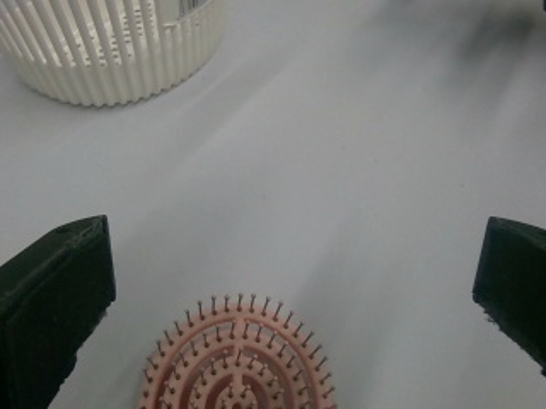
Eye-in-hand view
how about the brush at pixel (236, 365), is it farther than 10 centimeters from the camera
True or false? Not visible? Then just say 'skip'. True.
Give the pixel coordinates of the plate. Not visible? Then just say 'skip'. skip
